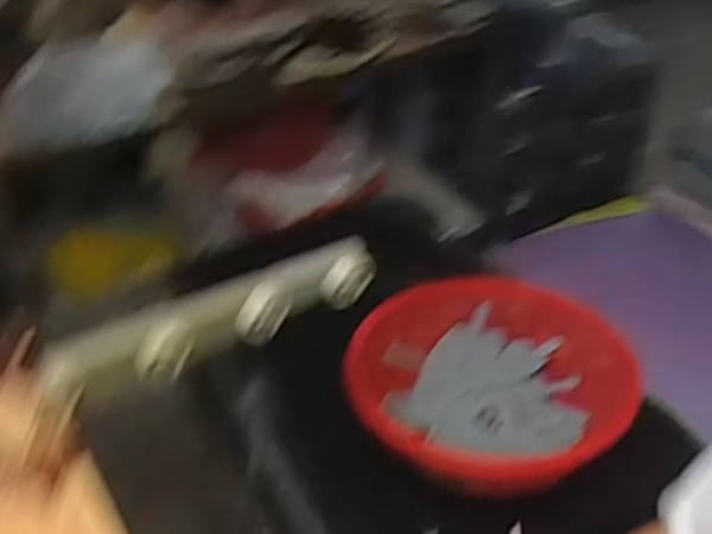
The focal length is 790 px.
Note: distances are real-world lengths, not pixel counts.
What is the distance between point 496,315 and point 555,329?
0.094 m

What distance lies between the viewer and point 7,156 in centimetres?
131.7

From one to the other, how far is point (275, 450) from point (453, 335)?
1.125 ft

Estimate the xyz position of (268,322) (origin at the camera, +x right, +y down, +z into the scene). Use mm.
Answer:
(-88, 56, 799)

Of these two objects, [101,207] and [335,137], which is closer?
[101,207]

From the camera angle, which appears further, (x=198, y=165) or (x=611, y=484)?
(x=198, y=165)

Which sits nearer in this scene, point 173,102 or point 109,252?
point 173,102

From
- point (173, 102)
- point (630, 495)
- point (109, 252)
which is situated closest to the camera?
point (630, 495)

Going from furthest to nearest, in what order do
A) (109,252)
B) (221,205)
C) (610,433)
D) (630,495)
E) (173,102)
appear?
(221,205) > (109,252) > (173,102) > (630,495) > (610,433)

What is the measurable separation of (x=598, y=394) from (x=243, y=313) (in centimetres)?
64.9

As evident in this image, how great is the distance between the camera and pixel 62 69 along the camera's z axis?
59.33 inches

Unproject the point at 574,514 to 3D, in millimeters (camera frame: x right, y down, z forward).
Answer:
(317, 359, 1149)

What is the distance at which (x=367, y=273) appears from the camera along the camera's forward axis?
2.760 ft

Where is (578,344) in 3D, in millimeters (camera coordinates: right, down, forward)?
(345, 121, 1234)

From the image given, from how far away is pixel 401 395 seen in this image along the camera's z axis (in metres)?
1.203

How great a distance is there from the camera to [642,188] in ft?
7.249

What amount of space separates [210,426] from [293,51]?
2.496 ft

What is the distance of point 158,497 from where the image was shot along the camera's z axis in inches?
63.51

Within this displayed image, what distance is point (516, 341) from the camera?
4.099 feet

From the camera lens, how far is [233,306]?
766 mm

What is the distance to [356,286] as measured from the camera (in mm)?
844

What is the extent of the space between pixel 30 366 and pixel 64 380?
0.032 metres

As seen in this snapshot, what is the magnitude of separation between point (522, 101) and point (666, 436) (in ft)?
3.175
